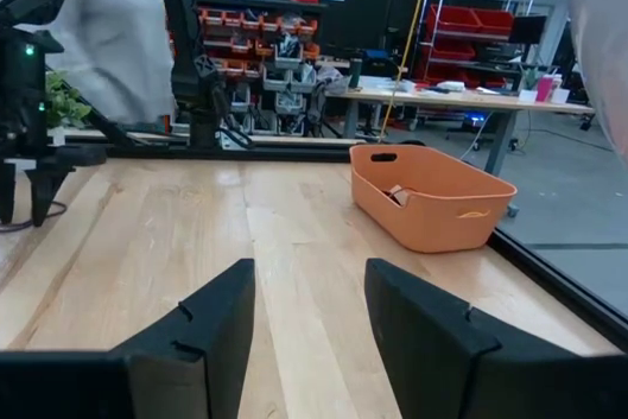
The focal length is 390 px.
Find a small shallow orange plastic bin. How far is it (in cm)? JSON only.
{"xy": [455, 200], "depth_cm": 41.3}
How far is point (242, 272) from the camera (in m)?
0.095
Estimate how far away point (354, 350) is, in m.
0.305
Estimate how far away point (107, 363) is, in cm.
3.5
